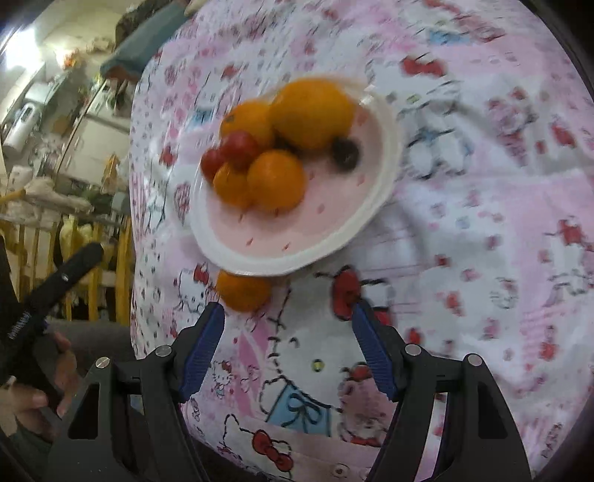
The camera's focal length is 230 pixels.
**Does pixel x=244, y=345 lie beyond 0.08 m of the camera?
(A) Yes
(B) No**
A

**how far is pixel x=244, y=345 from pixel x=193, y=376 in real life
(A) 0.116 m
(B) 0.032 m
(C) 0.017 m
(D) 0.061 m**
A

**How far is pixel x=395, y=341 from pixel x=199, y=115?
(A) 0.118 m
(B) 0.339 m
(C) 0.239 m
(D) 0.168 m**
B

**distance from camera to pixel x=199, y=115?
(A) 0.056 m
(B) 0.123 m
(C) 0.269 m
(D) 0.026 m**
C

